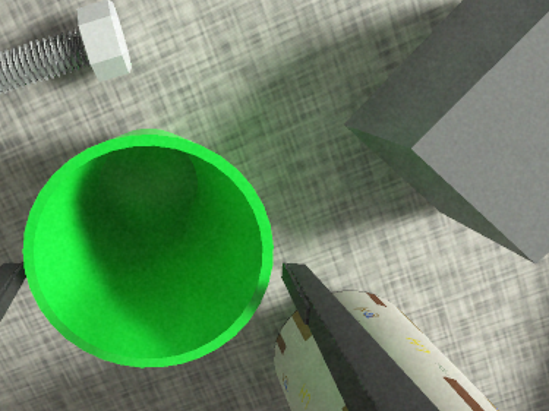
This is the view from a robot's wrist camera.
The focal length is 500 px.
How far is the bolt at (47, 57) from me, looking through this camera?
=> 6.8 inches
Need depth of the can at (453, 397) from the camera.
=> 7.2 inches
Depth reading at the cup at (148, 250)?
=> 8.0 inches
The surface at (407, 227) or the block at (529, 111): which one is nearer the camera?
=> the block at (529, 111)
Checking: how far is the surface at (485, 288) from my camera right now?
=> 10.6 inches
Work out how much farther the surface at (164, 389) lies from the camera than the surface at (101, 170) does.
=> 1.7 inches
